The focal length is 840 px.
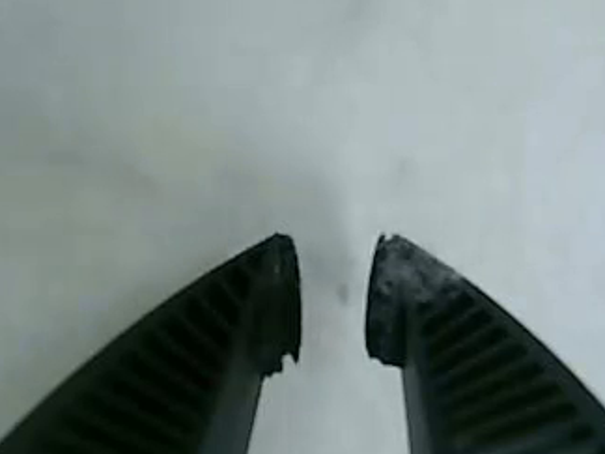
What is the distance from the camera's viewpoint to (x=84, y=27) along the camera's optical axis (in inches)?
5.07

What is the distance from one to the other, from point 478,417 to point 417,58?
6.3 cm

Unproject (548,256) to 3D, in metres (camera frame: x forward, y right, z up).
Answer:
(0.143, 0.042, -0.005)

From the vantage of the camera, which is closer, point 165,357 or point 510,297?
point 165,357

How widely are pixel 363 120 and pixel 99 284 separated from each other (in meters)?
0.05

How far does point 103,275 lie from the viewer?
0.13m

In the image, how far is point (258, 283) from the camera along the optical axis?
0.398 ft

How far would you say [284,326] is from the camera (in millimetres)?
124

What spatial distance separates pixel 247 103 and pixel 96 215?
2.9cm

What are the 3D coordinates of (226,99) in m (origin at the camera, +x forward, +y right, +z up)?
(0.133, -0.012, 0.020)

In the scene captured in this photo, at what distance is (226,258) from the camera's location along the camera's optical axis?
0.14 metres

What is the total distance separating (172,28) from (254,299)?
0.146 feet

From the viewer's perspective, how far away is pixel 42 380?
5.20 inches

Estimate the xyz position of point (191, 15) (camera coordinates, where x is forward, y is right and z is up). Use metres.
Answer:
(0.131, -0.017, 0.033)

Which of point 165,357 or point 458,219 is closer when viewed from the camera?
point 165,357

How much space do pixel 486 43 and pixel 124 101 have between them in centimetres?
6.0

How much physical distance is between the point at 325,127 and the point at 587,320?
5.7 cm

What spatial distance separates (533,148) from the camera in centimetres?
14.1

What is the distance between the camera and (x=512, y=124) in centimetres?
14.0

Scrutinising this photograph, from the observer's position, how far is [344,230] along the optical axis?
0.14m

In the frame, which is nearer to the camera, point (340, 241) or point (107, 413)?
point (107, 413)
